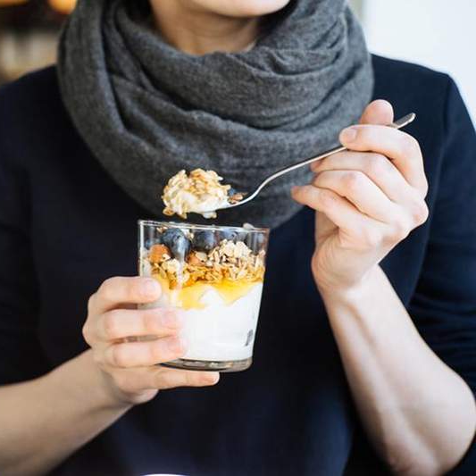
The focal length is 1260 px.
Calculate the distance from the metal spoon at [305, 162] to the clear glass cup at [208, 288]. Measure in metres. -> 0.103 meters
Check if the metal spoon is closer to camera than the point at [161, 405]. -> yep
Is the gap between the camera and the clear glass cup at [208, 288] smaller than 2 meters? -> yep
what is distance of the point at [404, 95] to the camera
Measure in metres. -> 1.006 meters
Estimate how far from the lens the point at [455, 348] is. Measure in metres. -> 0.957 meters
